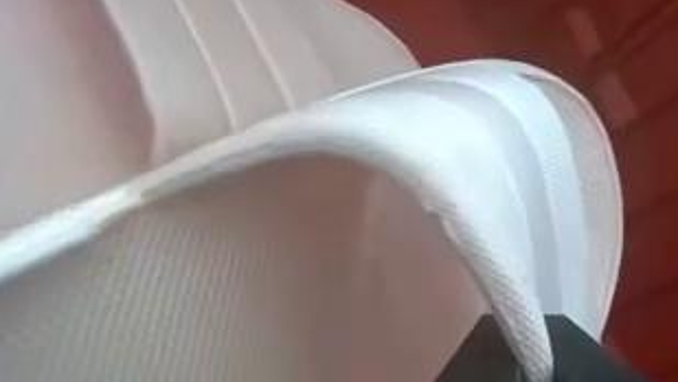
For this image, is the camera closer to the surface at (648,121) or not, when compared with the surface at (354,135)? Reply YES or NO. NO.
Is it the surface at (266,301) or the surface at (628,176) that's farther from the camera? The surface at (628,176) is the farther one.
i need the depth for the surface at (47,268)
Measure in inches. I'd say 5.3 inches.
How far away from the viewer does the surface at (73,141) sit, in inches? Around 9.3 inches.
